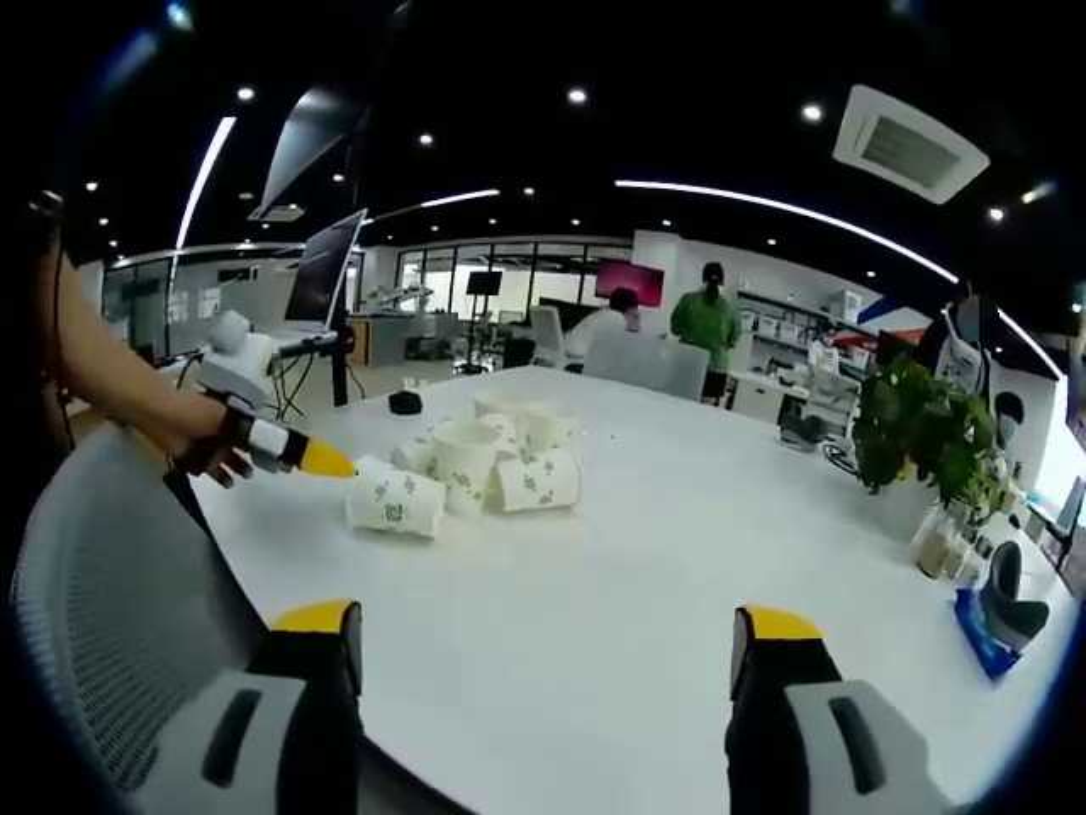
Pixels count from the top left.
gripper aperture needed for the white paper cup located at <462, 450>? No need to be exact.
Looks like 6 centimetres.
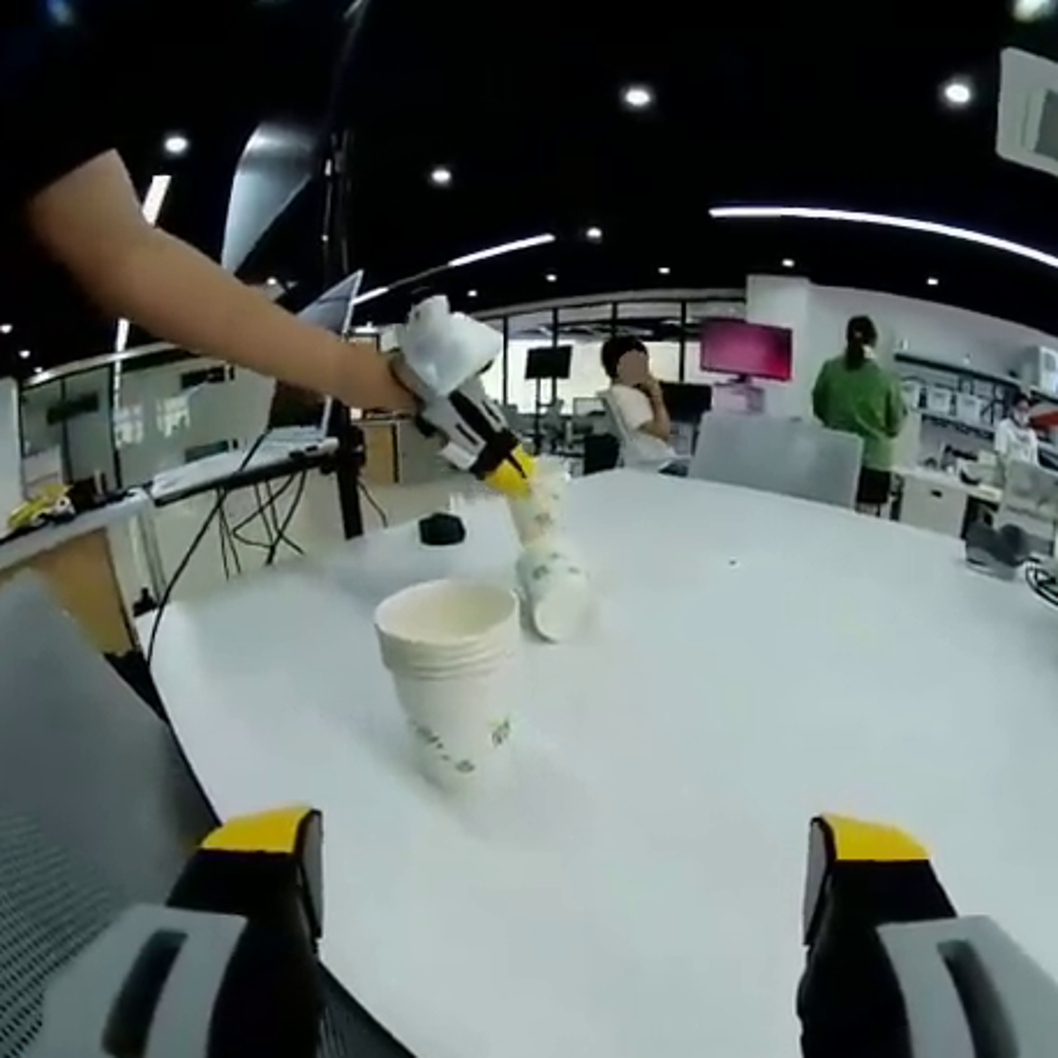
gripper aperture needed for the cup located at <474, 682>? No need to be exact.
Looks like 6 centimetres.
